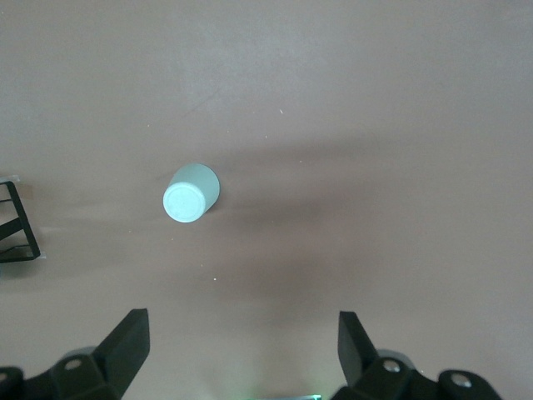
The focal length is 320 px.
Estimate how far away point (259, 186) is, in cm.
50.6
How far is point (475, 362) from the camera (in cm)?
61.9
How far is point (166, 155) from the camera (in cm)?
49.0
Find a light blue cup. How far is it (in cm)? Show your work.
Location: (193, 191)
Opposite edges: (174, 176), (207, 209)
Size in the image = sqrt((207 - 174)^2 + (209 - 176)^2) = 47 px
Real size: about 6.4 cm
Depth = focal length * real size / size in the image = 320 * 6.4 / 47 = 43.6 cm
